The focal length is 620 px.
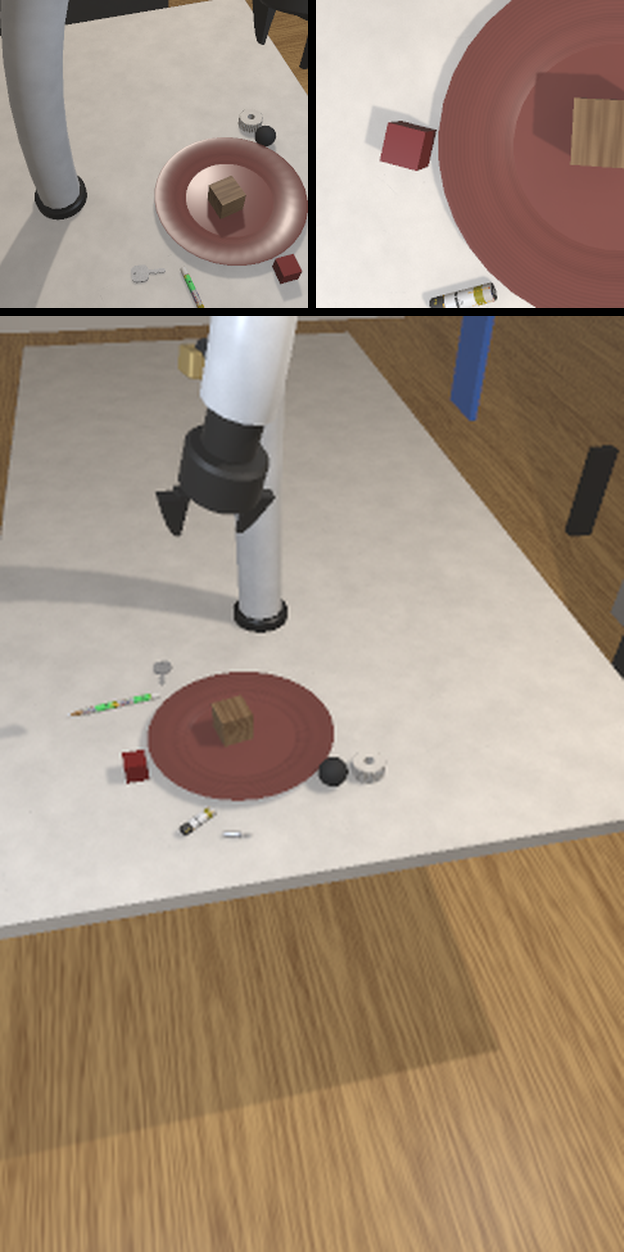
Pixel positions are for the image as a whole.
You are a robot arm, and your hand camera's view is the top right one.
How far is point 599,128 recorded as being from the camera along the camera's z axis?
40.0 centimetres

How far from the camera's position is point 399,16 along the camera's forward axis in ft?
1.551

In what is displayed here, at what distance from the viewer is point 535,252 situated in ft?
1.494

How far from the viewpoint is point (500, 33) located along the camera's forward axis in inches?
17.41

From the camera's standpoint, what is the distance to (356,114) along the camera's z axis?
488 mm

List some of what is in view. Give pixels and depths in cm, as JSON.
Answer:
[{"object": "block", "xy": [607, 133], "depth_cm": 39.9}, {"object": "battery", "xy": [464, 299], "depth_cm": 46.7}]

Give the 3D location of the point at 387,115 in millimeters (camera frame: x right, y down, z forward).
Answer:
(-64, -30, 482)

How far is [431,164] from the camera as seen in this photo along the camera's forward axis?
0.478 metres

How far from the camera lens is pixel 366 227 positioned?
49.5 centimetres

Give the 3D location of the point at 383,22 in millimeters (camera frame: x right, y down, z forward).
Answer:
(-67, -102, 476)

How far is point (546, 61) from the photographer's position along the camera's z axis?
1.460 feet
